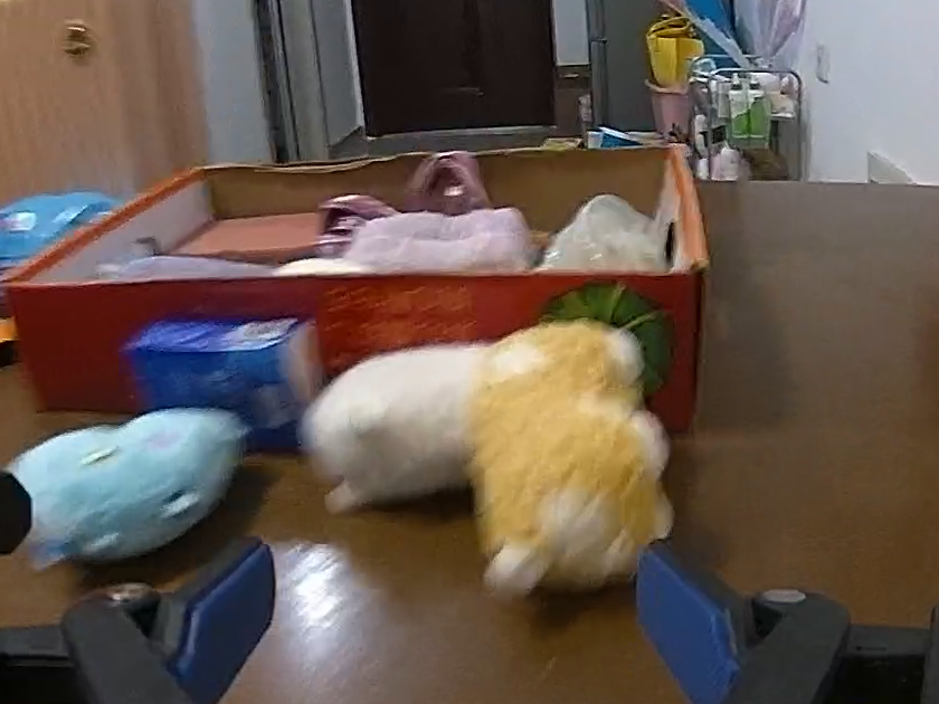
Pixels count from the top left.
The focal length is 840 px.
Prompt: To push the yellow plush at (567,462) away from the blue pack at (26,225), should I put my hand on the left or right side of the yellow plush at (567,462), as seen from the camera?
(a) right
(b) left
Response: (b) left

Prompt: If you stood in front of the camera, facing it, which way, right or left, would you turn your head to look straight at the peach suitcase at (57,78)?
(a) right
(b) left
Response: (a) right

Prompt: If a radar at the camera scanned the scene, which of the yellow plush at (567,462) or the blue pack would give the shorter echo delay?
(a) the yellow plush
(b) the blue pack
Response: (a) the yellow plush

Prompt: Suppose the robot spins its wrist half a turn around the camera's viewing axis. Would the yellow plush at (567,462) then appear right or left of the white plush at (387,431)?
(a) right
(b) left
Response: (b) left

